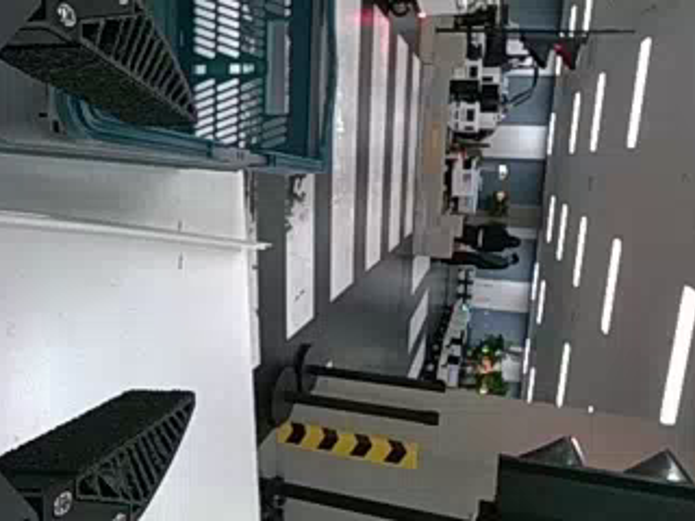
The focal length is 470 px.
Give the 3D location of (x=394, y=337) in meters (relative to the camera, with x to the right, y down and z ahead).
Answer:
(0.589, 0.959, 5.843)

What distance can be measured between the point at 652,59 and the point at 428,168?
9.805 feet

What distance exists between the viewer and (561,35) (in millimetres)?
5600

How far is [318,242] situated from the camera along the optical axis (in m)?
3.04

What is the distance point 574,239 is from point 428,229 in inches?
142.42

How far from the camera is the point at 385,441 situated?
2.50 m

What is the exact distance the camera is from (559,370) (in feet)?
28.28

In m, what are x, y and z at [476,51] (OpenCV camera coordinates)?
(2.285, -3.701, 8.147)

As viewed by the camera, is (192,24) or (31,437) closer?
(31,437)

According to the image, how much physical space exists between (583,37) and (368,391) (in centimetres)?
509.9

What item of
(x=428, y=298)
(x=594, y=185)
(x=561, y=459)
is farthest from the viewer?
(x=428, y=298)

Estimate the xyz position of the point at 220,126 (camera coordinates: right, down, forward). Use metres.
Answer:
(-0.130, -0.138, 0.491)

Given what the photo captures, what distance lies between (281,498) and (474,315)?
10675 millimetres

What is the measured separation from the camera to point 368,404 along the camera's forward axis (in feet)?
8.21

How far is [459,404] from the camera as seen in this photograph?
9.617 ft

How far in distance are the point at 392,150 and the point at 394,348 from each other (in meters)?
2.48

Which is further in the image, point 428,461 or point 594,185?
point 594,185

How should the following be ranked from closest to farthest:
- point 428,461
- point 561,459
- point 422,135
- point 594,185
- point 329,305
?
1. point 561,459
2. point 428,461
3. point 329,305
4. point 422,135
5. point 594,185

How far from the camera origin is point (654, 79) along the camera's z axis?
4.94 m

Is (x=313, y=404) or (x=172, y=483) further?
(x=313, y=404)

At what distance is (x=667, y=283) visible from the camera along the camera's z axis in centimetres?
410.4

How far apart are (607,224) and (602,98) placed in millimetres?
2269

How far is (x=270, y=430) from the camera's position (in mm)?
2590
